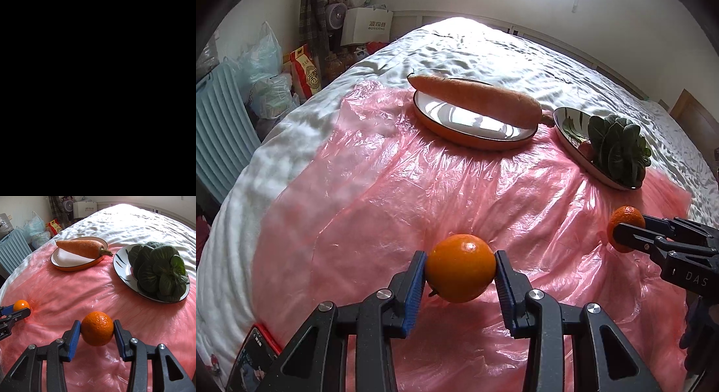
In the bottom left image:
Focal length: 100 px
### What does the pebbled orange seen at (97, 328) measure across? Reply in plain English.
I'd say 1.5 in.

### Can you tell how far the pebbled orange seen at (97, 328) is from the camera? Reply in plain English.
3.9 in.

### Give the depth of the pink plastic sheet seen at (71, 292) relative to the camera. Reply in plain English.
The camera is 7.2 in from the pink plastic sheet seen at (71, 292).

